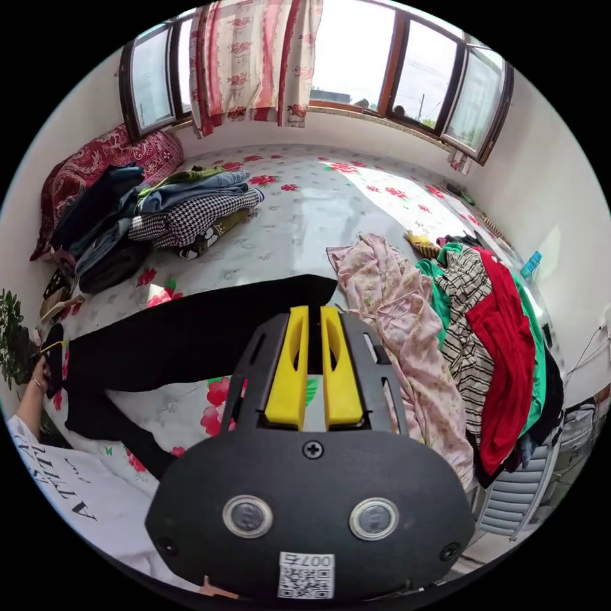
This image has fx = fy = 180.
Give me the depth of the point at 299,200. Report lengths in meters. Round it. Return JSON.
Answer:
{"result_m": 0.67}
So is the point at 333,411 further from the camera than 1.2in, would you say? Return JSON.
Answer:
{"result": true}
